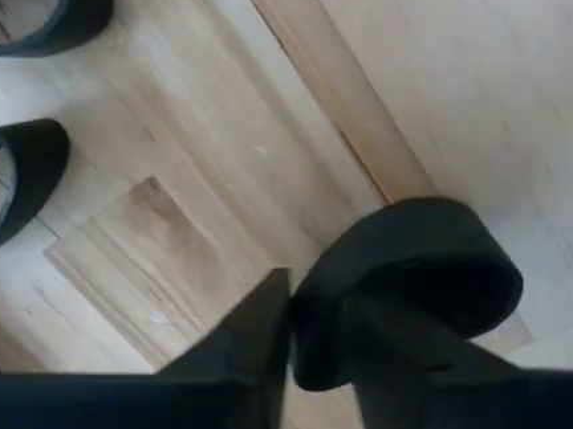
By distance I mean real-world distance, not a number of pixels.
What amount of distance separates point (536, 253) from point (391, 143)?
48 millimetres

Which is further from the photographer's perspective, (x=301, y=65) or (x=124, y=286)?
(x=124, y=286)

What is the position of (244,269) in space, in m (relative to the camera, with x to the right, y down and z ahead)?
(-0.011, 0.015, 0.118)

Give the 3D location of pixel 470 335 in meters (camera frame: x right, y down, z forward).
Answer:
(0.040, 0.026, 0.093)

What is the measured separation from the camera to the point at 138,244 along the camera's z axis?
4.59 inches

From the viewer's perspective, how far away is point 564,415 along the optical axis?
1.43 inches

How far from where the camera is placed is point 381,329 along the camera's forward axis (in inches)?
2.93

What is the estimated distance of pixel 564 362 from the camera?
0.123 m

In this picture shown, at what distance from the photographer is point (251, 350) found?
6.4 cm

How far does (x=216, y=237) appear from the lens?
0.114 m

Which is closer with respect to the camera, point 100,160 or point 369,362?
point 369,362

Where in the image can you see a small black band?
[435, 258]

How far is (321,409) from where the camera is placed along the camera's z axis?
138 mm

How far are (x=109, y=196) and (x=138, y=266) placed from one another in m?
0.022

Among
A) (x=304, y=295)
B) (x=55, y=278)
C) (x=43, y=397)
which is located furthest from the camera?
(x=55, y=278)

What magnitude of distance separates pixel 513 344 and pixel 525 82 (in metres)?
0.073

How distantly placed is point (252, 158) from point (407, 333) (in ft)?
0.180

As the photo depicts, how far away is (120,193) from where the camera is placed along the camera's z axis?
0.110m
